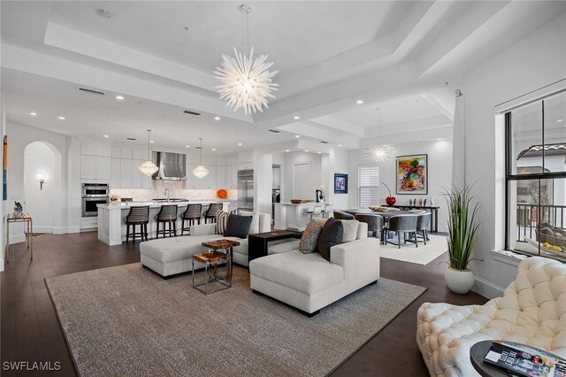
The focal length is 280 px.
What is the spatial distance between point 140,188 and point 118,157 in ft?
4.13

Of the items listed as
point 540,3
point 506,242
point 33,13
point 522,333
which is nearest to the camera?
point 522,333

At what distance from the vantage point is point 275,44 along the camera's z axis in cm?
396

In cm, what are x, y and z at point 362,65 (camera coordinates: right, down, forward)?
(117, -181, 412)

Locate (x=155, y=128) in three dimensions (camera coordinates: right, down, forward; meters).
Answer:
(-3.25, -1.52, 7.12)

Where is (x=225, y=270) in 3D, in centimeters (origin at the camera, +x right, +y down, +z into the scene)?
(-94, 135, 461)

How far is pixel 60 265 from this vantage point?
4.80 meters

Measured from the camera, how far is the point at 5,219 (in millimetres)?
5449

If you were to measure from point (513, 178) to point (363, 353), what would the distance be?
9.10 ft

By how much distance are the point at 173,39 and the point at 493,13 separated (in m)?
3.67

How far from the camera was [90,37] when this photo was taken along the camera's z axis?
3730 millimetres

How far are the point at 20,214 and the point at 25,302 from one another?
3027 mm

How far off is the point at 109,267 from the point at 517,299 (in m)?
5.39

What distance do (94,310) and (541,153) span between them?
5162mm

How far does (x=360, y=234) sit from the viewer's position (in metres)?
3.92

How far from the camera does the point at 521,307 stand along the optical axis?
2.13 m

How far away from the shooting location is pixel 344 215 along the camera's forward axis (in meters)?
5.82

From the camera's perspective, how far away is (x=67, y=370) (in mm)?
2078

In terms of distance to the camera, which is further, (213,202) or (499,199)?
(213,202)

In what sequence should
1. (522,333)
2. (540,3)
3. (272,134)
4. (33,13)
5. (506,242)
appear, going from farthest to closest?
(272,134) → (506,242) → (33,13) → (540,3) → (522,333)

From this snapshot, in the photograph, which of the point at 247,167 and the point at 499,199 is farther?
the point at 247,167

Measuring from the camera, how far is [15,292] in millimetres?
3549
